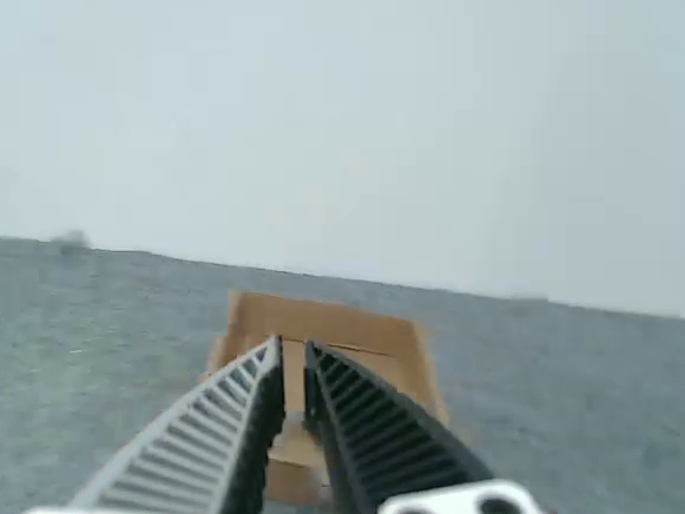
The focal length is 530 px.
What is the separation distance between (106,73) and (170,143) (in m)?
0.083

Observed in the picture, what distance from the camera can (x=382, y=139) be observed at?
549 millimetres

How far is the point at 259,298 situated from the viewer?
47.5 centimetres

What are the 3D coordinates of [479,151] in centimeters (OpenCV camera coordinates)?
(14.4, -11.1, 56.1)

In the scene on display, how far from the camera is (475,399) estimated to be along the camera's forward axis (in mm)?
466

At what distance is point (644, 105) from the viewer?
1.783ft

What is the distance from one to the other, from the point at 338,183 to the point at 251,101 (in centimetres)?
12.2

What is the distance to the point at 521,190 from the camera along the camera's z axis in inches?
23.06

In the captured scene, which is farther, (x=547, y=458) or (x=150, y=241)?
(x=150, y=241)

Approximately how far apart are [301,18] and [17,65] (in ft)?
0.874

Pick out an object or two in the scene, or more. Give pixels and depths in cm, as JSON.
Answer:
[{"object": "box", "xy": [328, 325], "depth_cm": 49.0}]

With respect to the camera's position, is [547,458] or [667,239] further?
[667,239]

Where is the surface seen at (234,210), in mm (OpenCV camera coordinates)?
(-119, -51, 581)

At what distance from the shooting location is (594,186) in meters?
0.588

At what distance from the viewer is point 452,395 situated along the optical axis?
46.4 cm

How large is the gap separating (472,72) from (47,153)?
0.430 metres

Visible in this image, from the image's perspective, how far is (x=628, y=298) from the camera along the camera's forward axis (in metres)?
0.670
